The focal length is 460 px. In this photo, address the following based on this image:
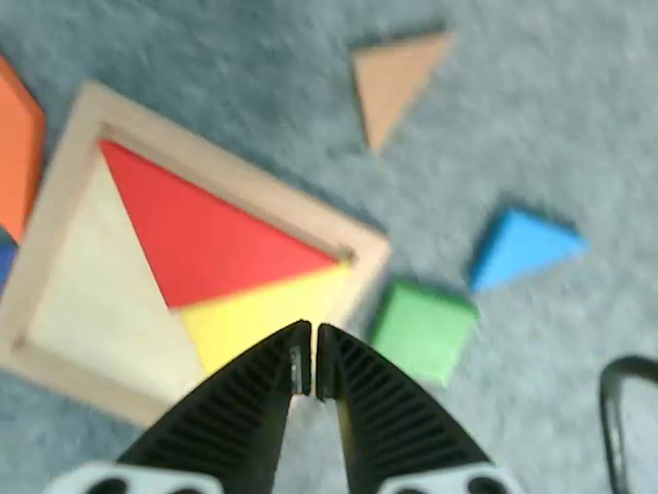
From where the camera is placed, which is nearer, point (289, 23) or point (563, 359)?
point (289, 23)

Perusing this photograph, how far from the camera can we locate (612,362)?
0.198 metres

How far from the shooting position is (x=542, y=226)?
0.172 meters

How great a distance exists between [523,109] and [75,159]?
0.161 metres

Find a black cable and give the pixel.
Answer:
(613, 414)

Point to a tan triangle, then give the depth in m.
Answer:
(391, 78), 0.157 m

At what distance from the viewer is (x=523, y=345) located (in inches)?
7.68

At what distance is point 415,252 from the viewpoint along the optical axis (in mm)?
183

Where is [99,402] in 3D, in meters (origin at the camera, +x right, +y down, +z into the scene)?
(-0.099, 0.064, 0.191)

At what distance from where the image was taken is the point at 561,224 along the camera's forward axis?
18.1 centimetres

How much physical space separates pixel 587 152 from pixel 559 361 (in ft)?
0.285

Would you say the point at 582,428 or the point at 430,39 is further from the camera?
the point at 582,428

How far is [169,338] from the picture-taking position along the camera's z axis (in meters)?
0.190

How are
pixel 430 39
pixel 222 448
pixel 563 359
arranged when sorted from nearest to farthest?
1. pixel 222 448
2. pixel 430 39
3. pixel 563 359

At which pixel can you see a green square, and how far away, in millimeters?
[425,331], 184 millimeters

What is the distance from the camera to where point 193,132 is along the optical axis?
16.9 centimetres

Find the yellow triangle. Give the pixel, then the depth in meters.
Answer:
(261, 315), 0.181 meters

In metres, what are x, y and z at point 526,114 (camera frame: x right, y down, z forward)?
(0.068, -0.049, 0.170)

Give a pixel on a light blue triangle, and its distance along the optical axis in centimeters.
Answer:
(518, 248), 17.4 centimeters

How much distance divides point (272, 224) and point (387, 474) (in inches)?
4.39

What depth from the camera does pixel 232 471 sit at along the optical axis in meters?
0.078

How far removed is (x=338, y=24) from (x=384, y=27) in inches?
0.62
